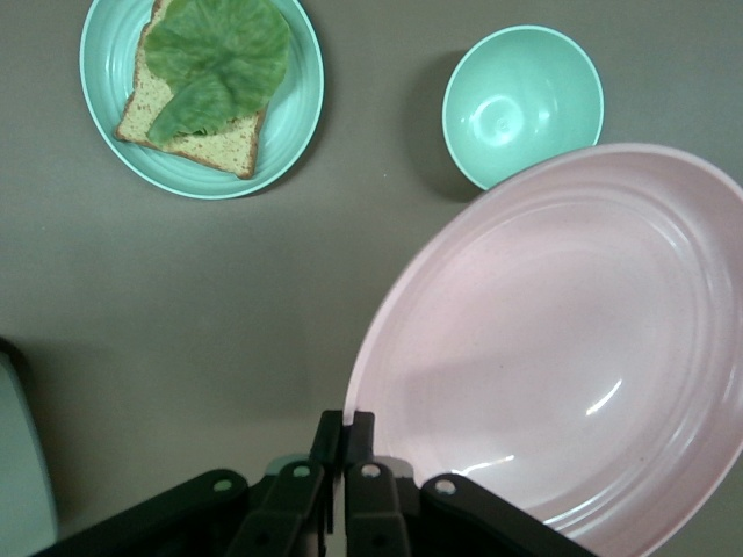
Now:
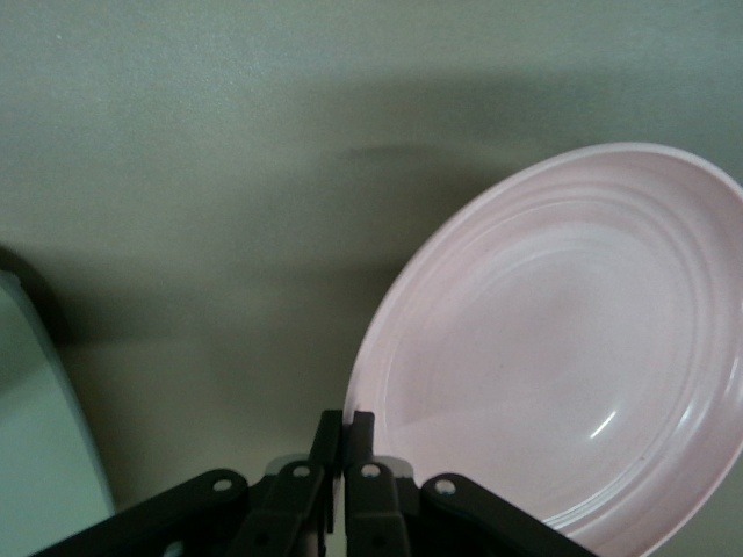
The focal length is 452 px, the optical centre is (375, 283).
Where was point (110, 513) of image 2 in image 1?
[53, 518]
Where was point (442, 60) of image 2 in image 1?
[243, 229]
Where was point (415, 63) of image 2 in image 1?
[229, 231]
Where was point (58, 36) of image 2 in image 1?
[43, 228]
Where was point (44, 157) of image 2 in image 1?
[30, 287]
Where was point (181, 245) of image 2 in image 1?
[106, 333]
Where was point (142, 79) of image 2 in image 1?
[85, 246]
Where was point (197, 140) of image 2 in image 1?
[114, 275]
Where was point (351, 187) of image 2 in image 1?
[201, 296]
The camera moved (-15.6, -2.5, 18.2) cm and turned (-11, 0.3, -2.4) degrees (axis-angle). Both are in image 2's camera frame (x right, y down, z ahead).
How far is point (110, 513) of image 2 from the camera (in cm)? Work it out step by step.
Match in image 1: (53, 518)
Lens distortion: small
With the camera's turn undone = (53, 518) rotated by (11, -0.3, 2.4) degrees = (66, 405)
Disparity in y = 405 − 513 = -108 px
Pixels from centre = 405 − 283 = 122 px
Depth = (focal length × move down − pixels from centre × move ahead) / disparity = (452 × (-2.5) − 122 × 18.2) / (-108) = (-1130 − 2220.4) / (-108) = -3350.4 / (-108) = 31.0 cm
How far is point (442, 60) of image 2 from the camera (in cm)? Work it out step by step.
Match in image 1: (243, 229)
Lens distortion: small
With the camera's turn undone = (243, 229) rotated by (11, -0.3, 2.4) degrees = (239, 132)
Disparity in x = 239 − 442 = -203 px
Pixels from centre = 239 − 375 = -136 px
Depth = (focal length × move right − pixels from centre × move ahead) / disparity = (452 × (-15.6) − (-136) × 18.2) / (-203) = (-7051.2 − (-2475.2)) / (-203) = -4576 / (-203) = 22.5 cm
